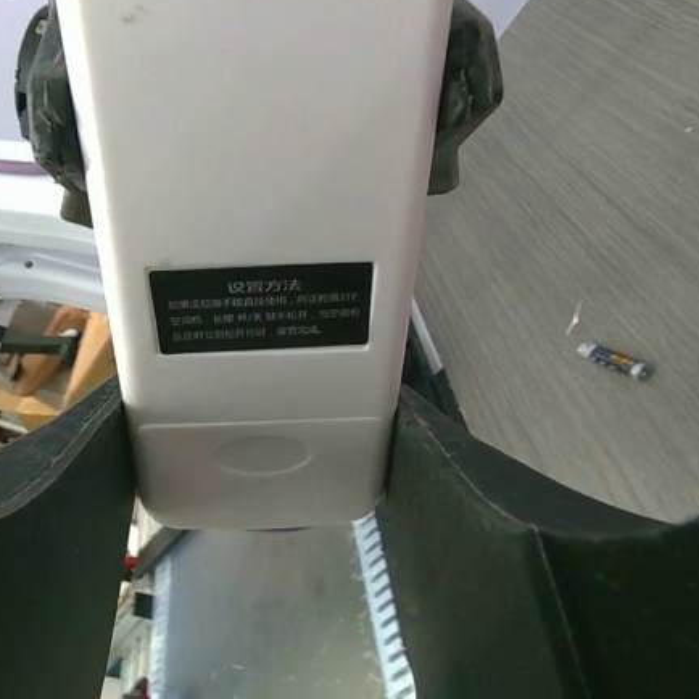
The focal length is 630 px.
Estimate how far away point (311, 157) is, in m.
0.09
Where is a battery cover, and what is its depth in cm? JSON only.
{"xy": [260, 466], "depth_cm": 12.1}
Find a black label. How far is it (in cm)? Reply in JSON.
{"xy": [260, 308], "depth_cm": 10.2}
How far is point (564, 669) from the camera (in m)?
0.06
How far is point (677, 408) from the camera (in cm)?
30.2
